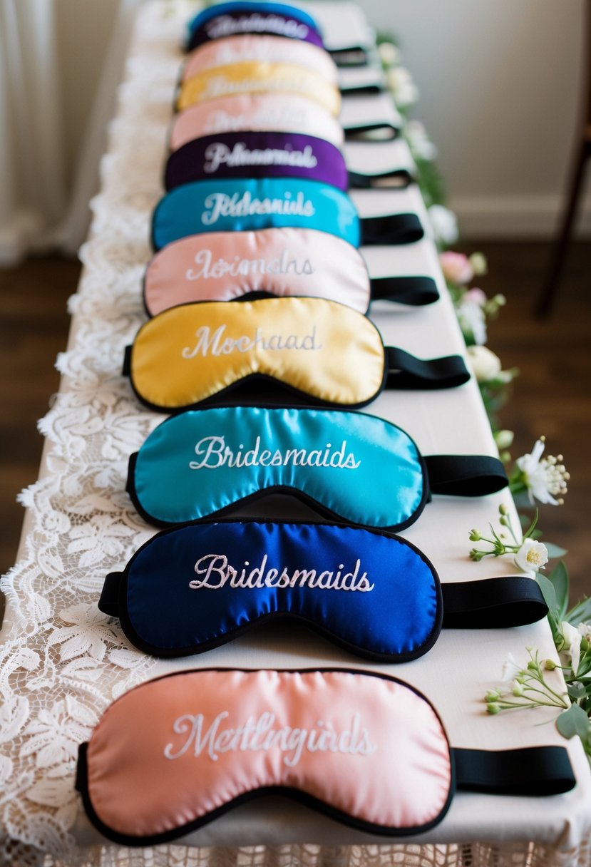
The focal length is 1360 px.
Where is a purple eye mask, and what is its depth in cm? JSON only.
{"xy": [270, 160], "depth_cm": 127.1}
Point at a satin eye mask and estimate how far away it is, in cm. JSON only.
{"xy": [288, 755], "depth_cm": 78.4}
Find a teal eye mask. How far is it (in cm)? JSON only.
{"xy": [296, 466], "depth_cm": 95.0}
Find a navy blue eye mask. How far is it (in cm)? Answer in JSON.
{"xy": [300, 587], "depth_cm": 86.7}
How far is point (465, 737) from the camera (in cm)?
82.7
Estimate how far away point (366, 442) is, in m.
0.969
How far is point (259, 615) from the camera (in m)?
0.859
